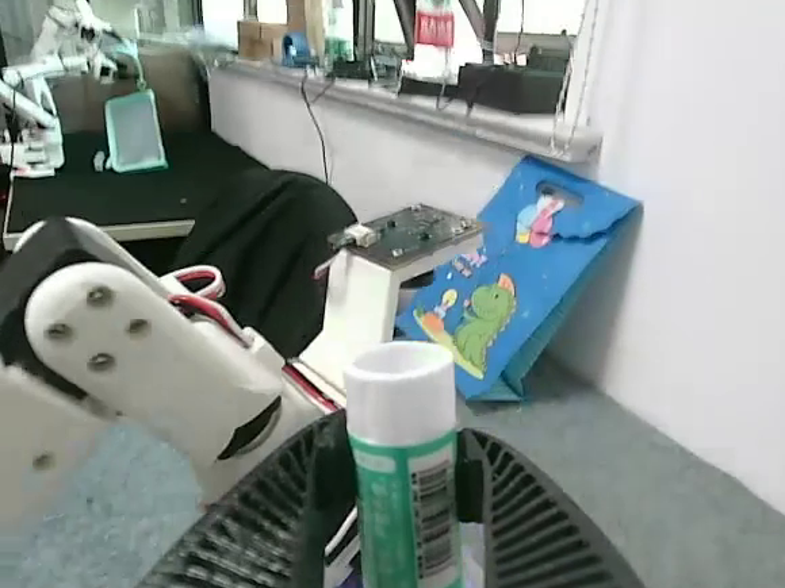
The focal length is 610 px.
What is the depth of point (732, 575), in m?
0.466
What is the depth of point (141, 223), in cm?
116.7
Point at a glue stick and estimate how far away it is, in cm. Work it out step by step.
Location: (404, 496)
Endpoints: (359, 494), (455, 490)
Apparent size = √((455 − 359)² + (494 − 490)²) = 96 px
True size ≈ 1.8 cm
Distance = focal length × true size ÷ apparent size = 610 × 1.8 ÷ 96 = 11.4 cm
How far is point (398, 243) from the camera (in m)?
0.192
